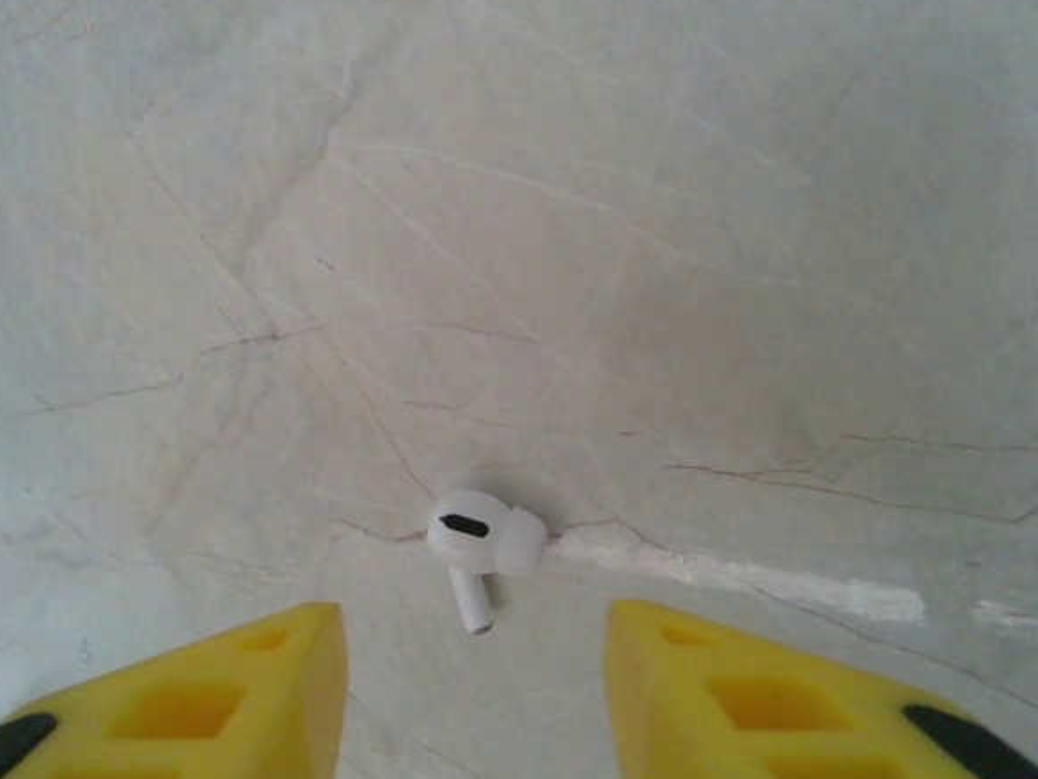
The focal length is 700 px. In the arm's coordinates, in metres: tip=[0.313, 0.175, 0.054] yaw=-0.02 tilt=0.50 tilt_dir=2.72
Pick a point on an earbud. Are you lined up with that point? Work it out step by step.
Earbud: pixel (479, 536)
Where the gripper would land: (578, 503)
Gap right in the picture ≈ -0.016 m
Gap up in the picture ≈ -0.006 m
Picture right, in the arm's axes = (cos(yaw), sin(yaw)) = (cos(-0.02), sin(-0.02)) = (1.000, -0.020)
Picture up, in the arm's axes = (-sin(yaw), cos(yaw)) = (0.020, 1.000)
Move = gap right * picture right + gap up * picture up = -0.016 * (1.000, -0.020) + (-0.006) * (0.020, 1.000) = (-0.016, -0.006) m
Goal = tip + move = (0.313, 0.175) + (-0.016, -0.006) = (0.297, 0.169) m
Length of the move = sqrt((-0.016)^2 + (-0.006)^2) = 0.017 m
Lined up (within 0.02 m)? 0.017 < 0.02, so yes
